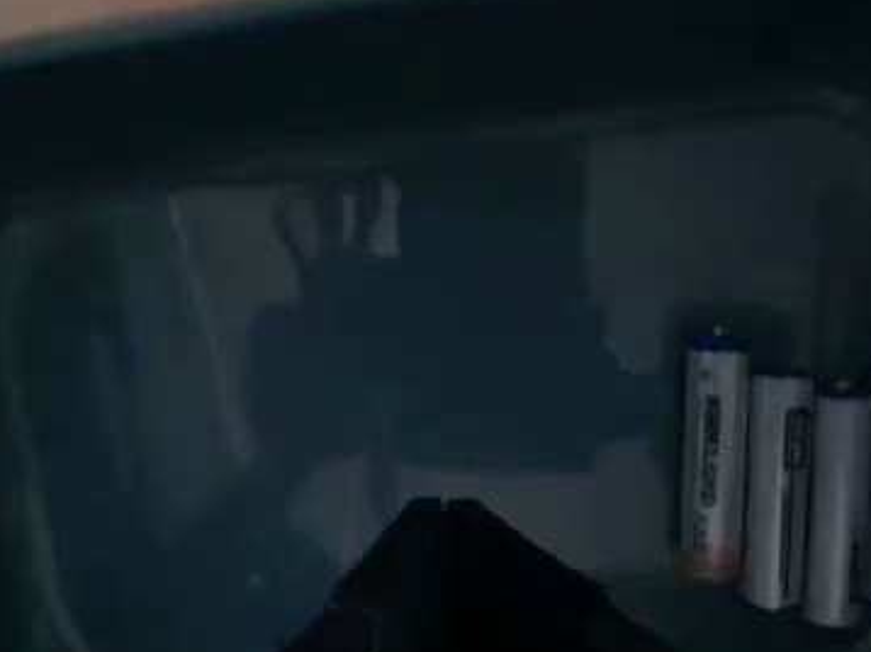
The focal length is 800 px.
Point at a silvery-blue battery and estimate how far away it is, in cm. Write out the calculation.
Position in the image: (845, 407)
Edges: (832, 627), (847, 384)
Span in the image = sqrt((847 - 832)^2 + (627 - 384)^2) = 243 px
Actual span ≈ 4.4 cm
Distance from the camera = focal length * actual span / span in the image = 800 * 4.4 / 243 = 14.5 cm
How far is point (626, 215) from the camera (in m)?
0.136
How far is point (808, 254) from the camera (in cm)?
13.3
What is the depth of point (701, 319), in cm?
13.8
